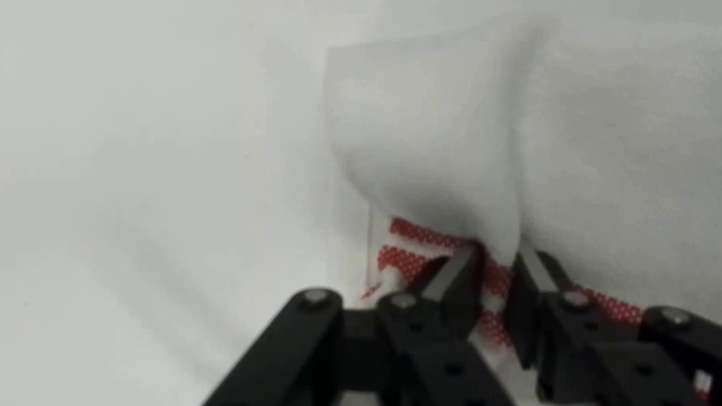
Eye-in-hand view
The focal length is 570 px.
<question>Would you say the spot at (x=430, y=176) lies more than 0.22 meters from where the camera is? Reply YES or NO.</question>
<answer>NO</answer>
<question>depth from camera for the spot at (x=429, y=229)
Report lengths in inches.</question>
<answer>Somewhere near 6.7 inches.</answer>
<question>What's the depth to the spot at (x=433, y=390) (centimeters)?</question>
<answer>I'd say 9.1 centimeters.</answer>
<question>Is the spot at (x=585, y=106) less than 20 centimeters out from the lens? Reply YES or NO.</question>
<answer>YES</answer>
